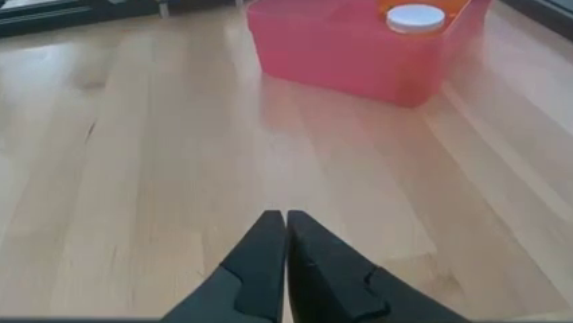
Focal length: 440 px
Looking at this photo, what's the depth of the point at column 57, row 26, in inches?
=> Around 24.1 inches
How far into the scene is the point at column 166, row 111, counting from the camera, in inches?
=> Around 16.3 inches
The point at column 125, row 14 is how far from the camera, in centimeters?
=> Around 62.7 centimeters
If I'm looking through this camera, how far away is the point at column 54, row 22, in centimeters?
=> Around 60.9 centimeters
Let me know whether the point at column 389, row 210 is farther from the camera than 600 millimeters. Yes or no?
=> No
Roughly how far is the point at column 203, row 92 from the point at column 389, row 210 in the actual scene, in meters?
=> Around 0.233 meters
